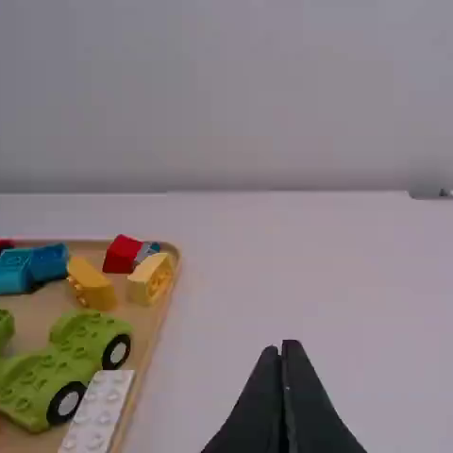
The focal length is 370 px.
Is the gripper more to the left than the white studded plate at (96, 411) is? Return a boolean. False
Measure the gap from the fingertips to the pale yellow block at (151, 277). 11.3 in
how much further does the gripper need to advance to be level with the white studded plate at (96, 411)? 4.2 in
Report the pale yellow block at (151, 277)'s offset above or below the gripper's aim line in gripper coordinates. 4.9 in down
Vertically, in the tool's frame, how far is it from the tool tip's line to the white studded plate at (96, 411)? 6.2 in down
